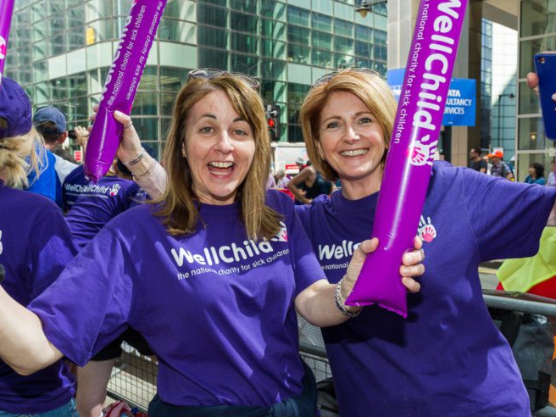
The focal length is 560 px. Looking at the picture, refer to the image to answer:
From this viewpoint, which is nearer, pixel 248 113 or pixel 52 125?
pixel 248 113

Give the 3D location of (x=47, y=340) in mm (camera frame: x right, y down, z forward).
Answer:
(-576, 330, 1416)

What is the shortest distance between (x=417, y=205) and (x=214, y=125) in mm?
715

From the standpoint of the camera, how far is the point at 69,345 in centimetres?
144

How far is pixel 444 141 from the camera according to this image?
18.3 metres

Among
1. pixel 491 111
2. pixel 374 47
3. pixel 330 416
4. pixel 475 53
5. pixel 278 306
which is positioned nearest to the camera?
pixel 278 306

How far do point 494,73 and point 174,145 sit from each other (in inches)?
2630

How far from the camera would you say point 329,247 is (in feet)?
6.39

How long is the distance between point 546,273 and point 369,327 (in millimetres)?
1807

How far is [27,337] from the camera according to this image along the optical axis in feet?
4.46

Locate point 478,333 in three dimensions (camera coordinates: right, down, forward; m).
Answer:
(0.64, 0.40, 1.79)

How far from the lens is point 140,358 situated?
3.70 m

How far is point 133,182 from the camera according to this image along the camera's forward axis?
12.3ft

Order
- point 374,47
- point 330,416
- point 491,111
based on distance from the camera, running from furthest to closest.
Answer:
1. point 491,111
2. point 374,47
3. point 330,416

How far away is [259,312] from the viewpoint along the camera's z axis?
1.70 m

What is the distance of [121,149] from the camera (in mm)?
2823

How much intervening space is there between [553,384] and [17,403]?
2.21m

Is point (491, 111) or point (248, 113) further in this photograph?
point (491, 111)

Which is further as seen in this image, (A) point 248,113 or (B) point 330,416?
(B) point 330,416

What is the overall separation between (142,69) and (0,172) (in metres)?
0.87

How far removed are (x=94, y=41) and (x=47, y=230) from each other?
31.4 m

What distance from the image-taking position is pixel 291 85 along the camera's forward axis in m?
37.5

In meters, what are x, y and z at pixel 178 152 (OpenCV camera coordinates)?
(-0.34, -0.19, 1.90)
